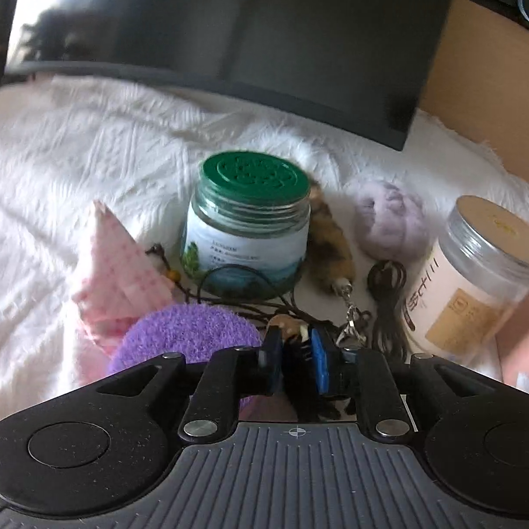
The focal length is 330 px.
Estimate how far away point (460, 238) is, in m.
0.172
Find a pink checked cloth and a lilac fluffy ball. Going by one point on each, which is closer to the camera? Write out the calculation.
Pink checked cloth: at (115, 268), depth ≈ 15.2 cm
Lilac fluffy ball: at (391, 220), depth ≈ 26.6 cm
Compare the depths: 15.2 < 26.6
Closer: pink checked cloth
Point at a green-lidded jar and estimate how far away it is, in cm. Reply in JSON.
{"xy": [247, 220], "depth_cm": 17.2}
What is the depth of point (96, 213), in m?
0.150
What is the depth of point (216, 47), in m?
0.295
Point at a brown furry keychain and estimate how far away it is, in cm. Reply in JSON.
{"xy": [330, 242], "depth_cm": 23.6}
